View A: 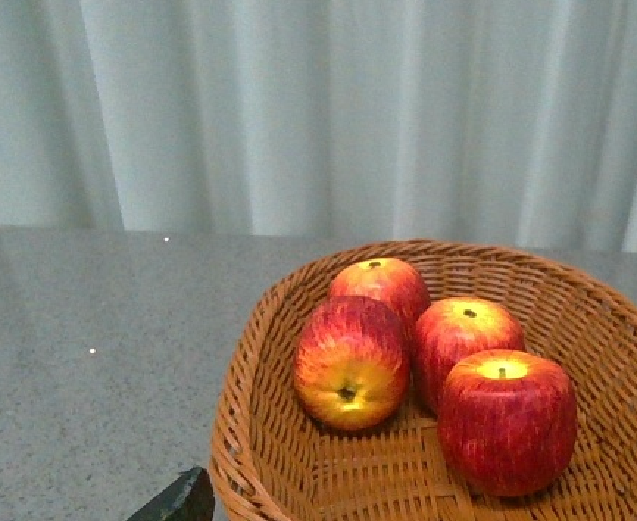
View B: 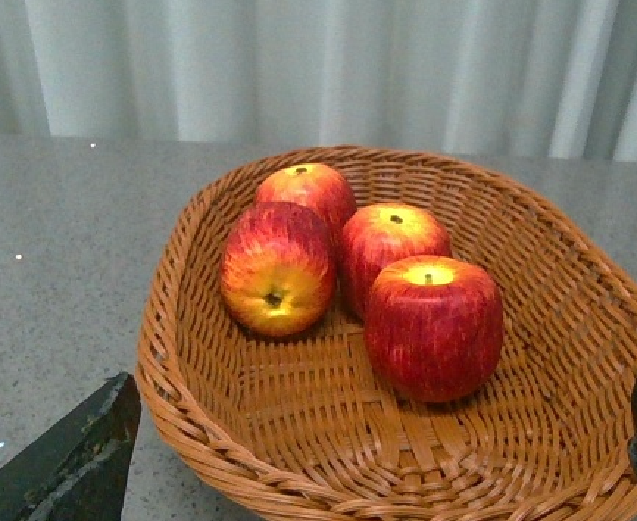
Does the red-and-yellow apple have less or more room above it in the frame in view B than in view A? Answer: less
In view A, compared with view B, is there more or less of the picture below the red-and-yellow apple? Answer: less
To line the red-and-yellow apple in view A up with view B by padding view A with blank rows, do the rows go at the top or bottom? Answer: bottom
